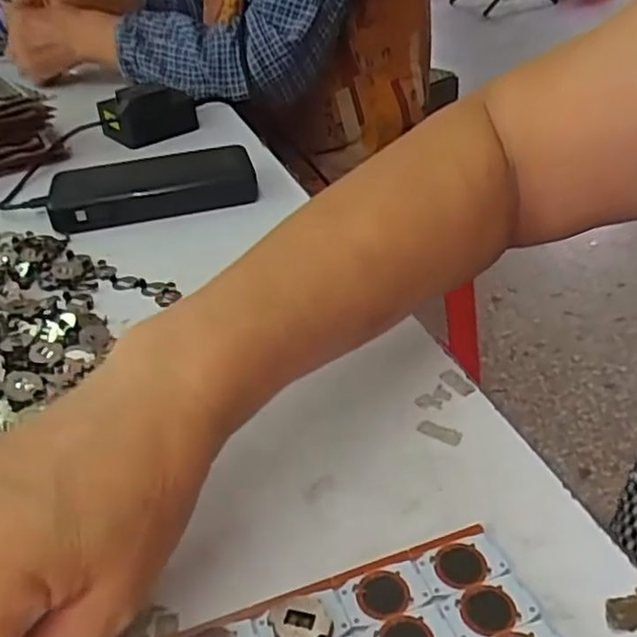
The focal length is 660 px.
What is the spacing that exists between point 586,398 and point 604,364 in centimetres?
12.3

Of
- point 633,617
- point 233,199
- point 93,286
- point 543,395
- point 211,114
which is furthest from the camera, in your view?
point 543,395

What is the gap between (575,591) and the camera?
23.1cm

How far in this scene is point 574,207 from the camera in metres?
0.300

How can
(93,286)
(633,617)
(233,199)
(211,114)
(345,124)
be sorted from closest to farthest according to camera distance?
(633,617) < (93,286) < (233,199) < (211,114) < (345,124)

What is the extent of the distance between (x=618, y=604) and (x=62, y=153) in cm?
55.9

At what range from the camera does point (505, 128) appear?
0.287 meters

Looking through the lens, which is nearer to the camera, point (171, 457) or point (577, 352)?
point (171, 457)

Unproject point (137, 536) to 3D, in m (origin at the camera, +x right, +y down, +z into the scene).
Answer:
(-0.053, 0.063, 0.191)

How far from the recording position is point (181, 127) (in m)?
0.640

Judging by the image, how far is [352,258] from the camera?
0.261 meters

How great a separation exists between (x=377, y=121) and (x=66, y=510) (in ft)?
2.557

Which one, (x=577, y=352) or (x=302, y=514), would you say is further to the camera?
(x=577, y=352)

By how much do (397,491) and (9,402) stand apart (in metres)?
0.195

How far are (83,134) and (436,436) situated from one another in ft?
1.547

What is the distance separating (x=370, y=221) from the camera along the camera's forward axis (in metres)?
0.271

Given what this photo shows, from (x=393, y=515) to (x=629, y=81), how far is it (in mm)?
194

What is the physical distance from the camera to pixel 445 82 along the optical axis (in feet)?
7.113

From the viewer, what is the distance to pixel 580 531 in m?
0.249

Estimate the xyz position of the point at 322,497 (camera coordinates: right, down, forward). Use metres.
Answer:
(0.002, 0.074, 0.273)

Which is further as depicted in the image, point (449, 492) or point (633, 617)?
point (449, 492)

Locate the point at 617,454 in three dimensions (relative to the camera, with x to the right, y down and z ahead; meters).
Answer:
(0.566, 0.258, 1.267)

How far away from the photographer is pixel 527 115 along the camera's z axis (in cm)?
28.1
